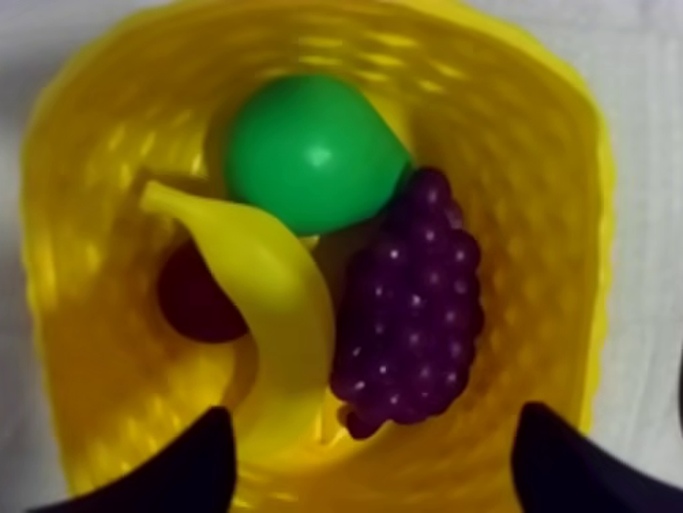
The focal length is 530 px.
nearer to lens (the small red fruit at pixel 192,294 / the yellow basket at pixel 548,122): yellow basket
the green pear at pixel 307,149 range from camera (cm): 19
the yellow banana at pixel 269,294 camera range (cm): 20
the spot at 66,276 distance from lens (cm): 17
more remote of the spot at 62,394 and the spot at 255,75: spot at 255,75
